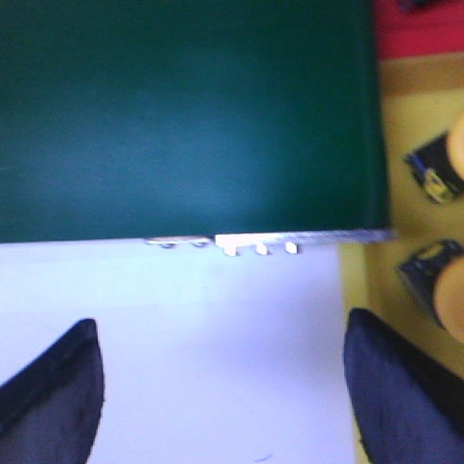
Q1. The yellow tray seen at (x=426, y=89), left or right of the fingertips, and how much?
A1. right 0.112 m

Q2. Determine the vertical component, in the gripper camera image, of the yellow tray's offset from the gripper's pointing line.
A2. up 0.046 m

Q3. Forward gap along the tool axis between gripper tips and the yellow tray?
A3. approximately 0.179 m

